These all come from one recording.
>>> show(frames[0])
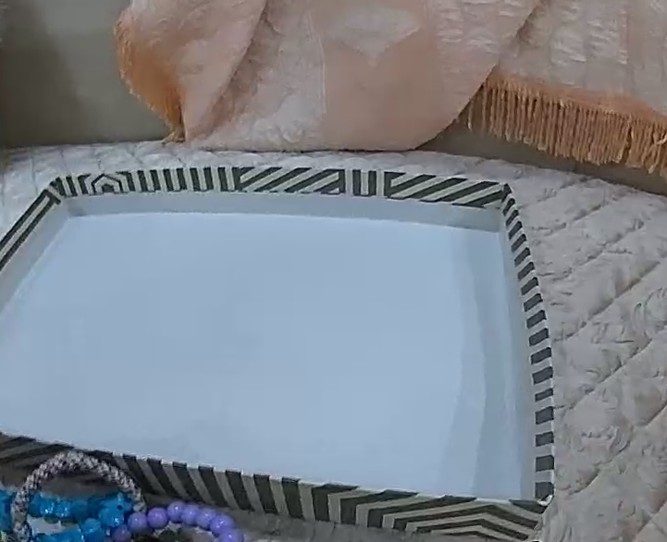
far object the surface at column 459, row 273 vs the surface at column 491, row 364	the surface at column 459, row 273
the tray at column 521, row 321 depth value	0.291 meters
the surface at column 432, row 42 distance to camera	0.399 meters
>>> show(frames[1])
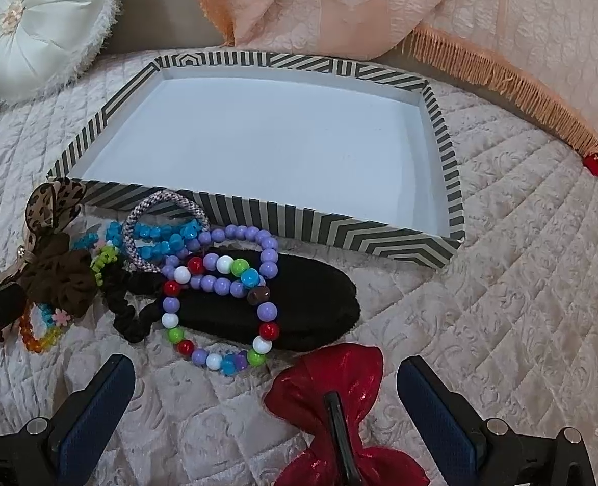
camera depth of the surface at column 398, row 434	0.145 meters
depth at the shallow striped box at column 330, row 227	0.194 meters
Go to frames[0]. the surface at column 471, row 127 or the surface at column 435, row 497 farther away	the surface at column 471, row 127
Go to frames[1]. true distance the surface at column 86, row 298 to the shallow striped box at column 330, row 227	0.158 meters
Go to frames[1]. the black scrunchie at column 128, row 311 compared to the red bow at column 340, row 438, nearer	the red bow
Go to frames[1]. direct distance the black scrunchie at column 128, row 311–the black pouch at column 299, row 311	0.104 meters
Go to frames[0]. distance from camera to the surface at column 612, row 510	0.222 meters
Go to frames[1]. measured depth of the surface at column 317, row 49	0.383 meters
